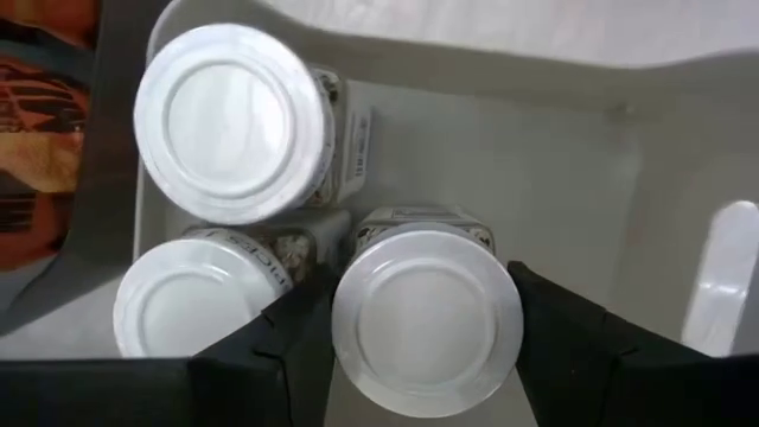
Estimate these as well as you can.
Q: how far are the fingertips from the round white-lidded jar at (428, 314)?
roughly 23 millimeters
